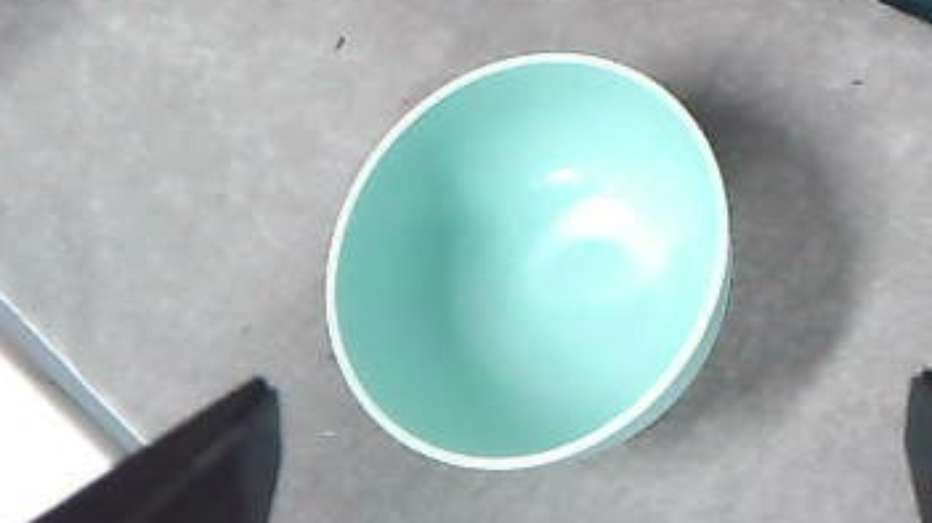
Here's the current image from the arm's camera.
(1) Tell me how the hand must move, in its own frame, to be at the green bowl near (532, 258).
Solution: 2.0 cm to the left / 10.7 cm down / 23.9 cm forward.
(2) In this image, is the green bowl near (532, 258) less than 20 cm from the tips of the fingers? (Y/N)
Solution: N.
